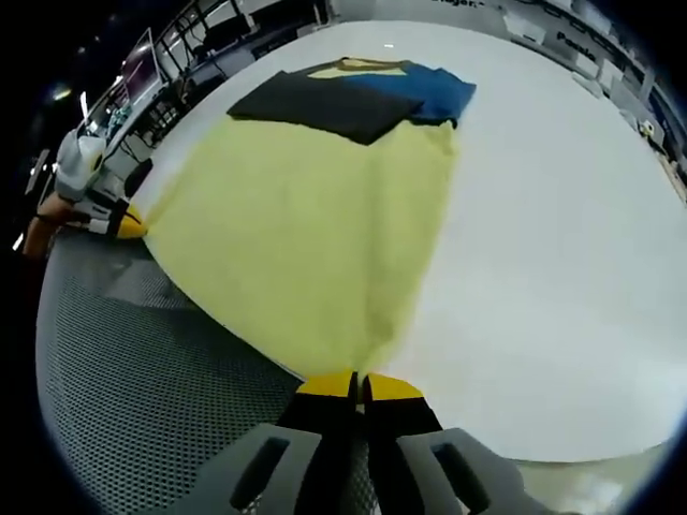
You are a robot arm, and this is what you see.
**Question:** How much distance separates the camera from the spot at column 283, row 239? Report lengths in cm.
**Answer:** 16.0 cm

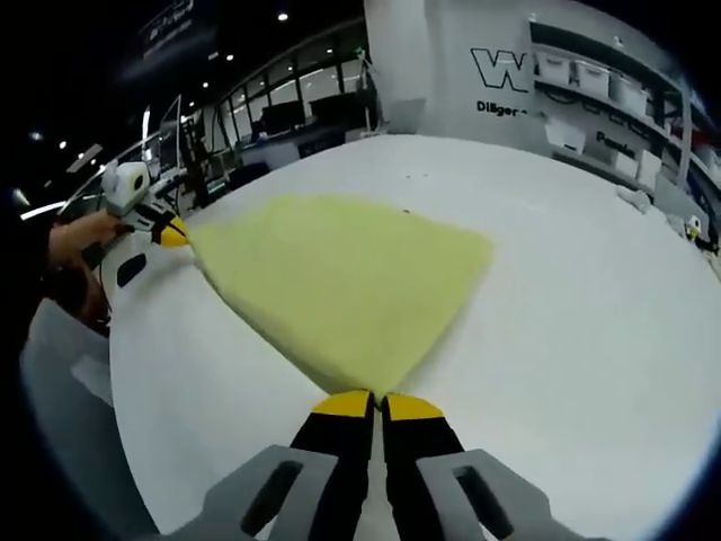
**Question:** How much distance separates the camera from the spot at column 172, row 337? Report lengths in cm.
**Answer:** 18.3 cm

